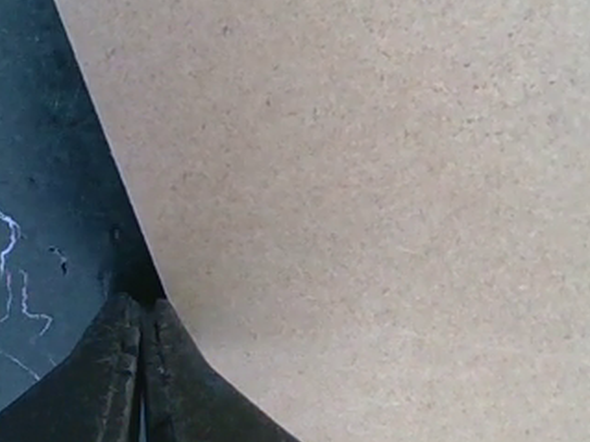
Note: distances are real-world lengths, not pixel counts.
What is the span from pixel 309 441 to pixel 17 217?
81 mm

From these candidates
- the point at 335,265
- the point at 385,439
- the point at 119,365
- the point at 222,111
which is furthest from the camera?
the point at 385,439

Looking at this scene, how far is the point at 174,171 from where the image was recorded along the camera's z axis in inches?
5.11

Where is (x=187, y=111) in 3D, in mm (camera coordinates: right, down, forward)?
(-17, -17, 124)

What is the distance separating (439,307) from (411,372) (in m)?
0.018

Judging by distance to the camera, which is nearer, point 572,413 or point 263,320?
point 263,320

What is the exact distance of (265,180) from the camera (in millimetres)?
133

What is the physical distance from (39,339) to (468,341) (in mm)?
82

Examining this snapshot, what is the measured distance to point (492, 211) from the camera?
0.469ft

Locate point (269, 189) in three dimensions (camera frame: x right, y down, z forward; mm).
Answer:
(-5, -5, 134)

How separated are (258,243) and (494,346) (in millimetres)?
53

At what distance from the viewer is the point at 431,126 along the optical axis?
13.1 centimetres

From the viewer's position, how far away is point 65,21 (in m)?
0.112

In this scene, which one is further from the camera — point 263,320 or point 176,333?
point 263,320

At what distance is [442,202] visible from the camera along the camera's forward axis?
0.140 m

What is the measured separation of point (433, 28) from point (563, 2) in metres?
0.018

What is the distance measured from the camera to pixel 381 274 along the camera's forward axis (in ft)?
0.487

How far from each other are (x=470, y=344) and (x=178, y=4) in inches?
3.47

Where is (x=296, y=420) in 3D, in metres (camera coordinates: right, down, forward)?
(0.000, 0.042, 0.170)

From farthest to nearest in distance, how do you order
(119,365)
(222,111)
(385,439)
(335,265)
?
(385,439)
(335,265)
(222,111)
(119,365)

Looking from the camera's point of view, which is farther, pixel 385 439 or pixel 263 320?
pixel 385 439

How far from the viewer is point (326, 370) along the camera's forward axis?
0.531 feet

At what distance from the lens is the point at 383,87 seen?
4.96 inches
